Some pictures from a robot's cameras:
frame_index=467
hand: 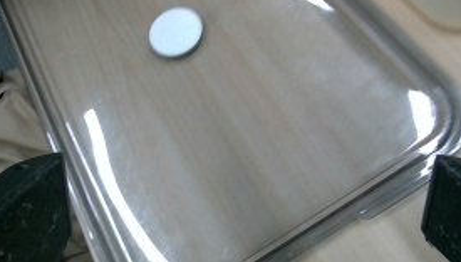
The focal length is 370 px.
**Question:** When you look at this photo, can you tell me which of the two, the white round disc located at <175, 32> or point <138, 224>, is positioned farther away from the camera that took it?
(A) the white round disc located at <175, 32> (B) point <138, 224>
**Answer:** A

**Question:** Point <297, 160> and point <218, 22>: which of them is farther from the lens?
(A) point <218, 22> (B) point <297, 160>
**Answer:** A

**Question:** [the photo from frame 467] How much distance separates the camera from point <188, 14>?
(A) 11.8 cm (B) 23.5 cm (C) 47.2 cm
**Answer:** B

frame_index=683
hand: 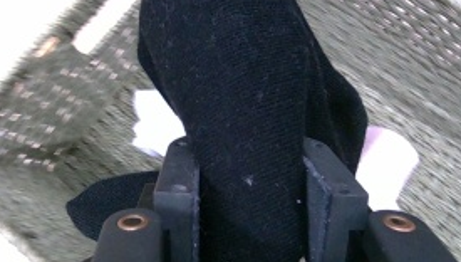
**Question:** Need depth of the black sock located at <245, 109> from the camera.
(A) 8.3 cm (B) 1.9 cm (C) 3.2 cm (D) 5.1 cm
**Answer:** A

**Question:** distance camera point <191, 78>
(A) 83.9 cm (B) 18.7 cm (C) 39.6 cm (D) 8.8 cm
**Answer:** D

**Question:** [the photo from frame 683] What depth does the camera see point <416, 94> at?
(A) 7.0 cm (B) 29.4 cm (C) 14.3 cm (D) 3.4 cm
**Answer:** B

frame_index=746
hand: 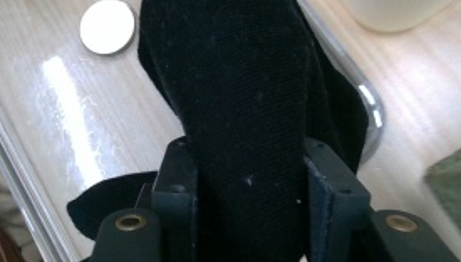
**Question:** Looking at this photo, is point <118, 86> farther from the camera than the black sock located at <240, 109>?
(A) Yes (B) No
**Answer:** A

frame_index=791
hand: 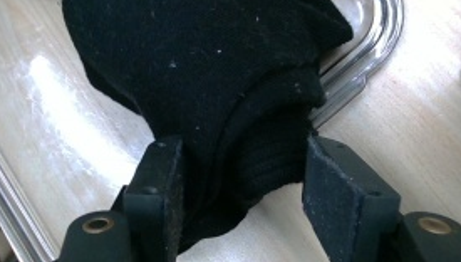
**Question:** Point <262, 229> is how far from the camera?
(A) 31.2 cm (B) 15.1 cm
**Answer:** B

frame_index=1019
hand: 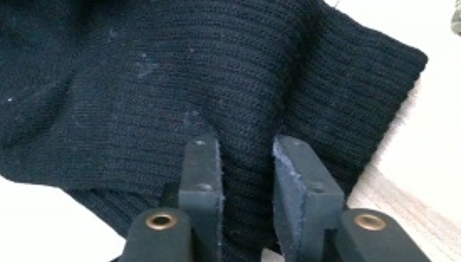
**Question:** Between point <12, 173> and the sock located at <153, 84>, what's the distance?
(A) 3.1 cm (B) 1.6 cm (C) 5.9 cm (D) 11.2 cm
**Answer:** C

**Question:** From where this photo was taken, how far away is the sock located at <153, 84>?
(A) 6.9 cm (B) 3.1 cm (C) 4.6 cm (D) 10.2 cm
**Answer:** D

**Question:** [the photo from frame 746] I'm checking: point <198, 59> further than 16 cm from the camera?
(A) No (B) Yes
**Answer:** A

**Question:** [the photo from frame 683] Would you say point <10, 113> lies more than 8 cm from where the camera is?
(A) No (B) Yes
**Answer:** B

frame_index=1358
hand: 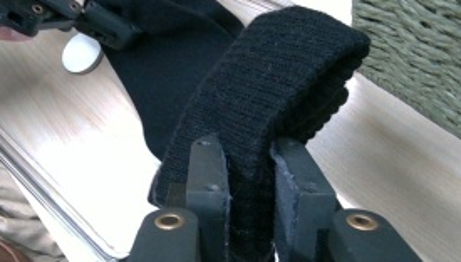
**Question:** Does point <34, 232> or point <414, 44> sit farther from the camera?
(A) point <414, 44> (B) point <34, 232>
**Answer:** B

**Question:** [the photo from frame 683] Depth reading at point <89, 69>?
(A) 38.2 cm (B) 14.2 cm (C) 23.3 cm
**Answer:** C

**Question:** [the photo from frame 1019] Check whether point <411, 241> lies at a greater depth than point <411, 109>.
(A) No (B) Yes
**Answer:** A

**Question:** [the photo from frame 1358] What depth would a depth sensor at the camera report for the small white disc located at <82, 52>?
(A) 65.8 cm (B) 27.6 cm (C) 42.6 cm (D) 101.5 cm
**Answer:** B

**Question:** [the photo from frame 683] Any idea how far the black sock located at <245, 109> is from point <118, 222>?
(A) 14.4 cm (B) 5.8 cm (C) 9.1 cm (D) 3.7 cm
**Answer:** D

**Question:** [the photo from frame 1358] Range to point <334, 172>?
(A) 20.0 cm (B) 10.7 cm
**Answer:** A

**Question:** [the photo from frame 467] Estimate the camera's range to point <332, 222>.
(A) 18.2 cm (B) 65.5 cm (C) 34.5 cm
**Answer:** A

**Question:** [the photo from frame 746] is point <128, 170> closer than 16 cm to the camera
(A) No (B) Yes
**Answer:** A

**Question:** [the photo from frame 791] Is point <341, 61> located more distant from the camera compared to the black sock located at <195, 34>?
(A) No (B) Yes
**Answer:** B

